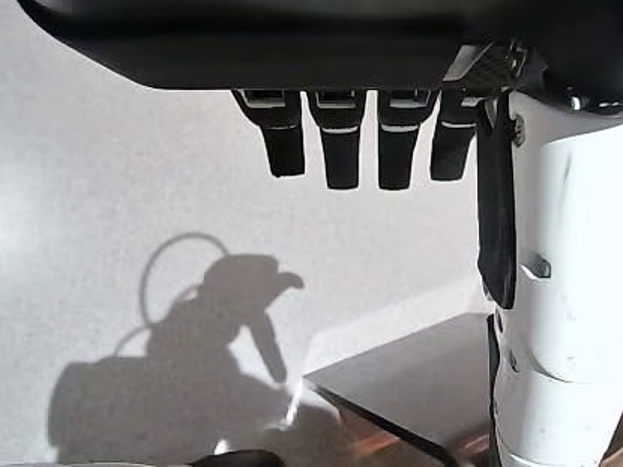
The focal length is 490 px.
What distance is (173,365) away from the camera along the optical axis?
591 millimetres

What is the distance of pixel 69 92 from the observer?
660 millimetres

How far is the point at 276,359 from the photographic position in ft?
2.025

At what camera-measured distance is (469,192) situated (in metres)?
0.750

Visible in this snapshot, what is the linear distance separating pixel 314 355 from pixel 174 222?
0.793 ft

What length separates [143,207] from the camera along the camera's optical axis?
637mm

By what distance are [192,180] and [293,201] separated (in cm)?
13.3

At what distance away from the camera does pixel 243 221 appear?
65.9cm

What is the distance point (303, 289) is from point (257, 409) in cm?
15.4

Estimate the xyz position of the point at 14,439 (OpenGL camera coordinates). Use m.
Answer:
(-0.298, -0.208, -0.543)

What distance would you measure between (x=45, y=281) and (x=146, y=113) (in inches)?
9.49

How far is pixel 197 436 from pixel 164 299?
16.0cm

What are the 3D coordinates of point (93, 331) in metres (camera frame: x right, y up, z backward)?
(-0.240, -0.108, -0.585)

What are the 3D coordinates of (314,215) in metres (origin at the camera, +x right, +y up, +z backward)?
(0.005, 0.026, -0.683)

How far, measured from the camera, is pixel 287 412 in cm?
60.3

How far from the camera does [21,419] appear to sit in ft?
1.799

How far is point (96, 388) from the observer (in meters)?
0.570

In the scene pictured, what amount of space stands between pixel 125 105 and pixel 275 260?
0.281 meters
